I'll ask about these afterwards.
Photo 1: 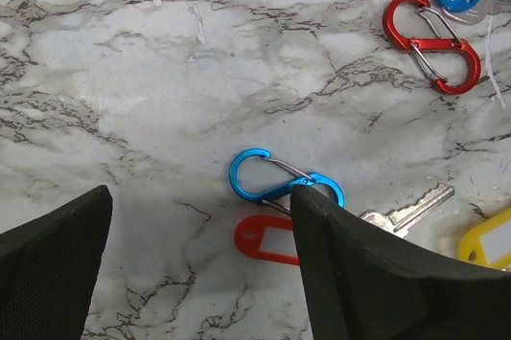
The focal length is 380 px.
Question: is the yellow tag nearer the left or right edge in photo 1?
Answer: Right

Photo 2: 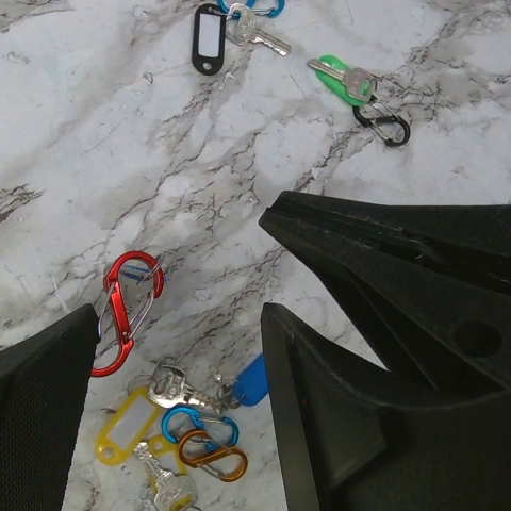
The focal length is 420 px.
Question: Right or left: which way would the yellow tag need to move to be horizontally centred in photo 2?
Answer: Right

